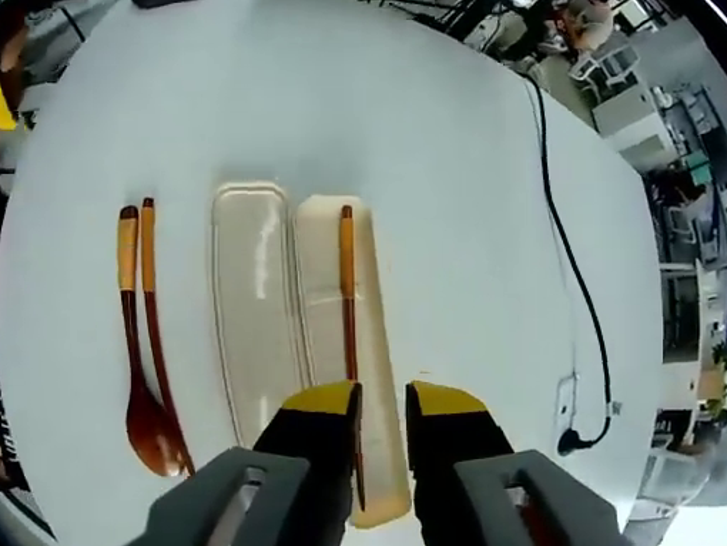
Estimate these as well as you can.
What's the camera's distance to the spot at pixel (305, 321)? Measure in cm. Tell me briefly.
The camera is 19.5cm from the spot at pixel (305, 321).
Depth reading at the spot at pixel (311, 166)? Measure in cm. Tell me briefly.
Somewhere near 21.1cm.
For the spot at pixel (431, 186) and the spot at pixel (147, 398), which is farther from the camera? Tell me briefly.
The spot at pixel (431, 186) is farther.
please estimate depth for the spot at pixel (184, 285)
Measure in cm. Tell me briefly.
That's 17.0cm.
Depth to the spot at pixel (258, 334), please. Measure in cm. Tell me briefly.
Maybe 18.3cm.
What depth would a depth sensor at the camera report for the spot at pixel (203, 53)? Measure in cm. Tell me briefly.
Approximately 18.4cm.
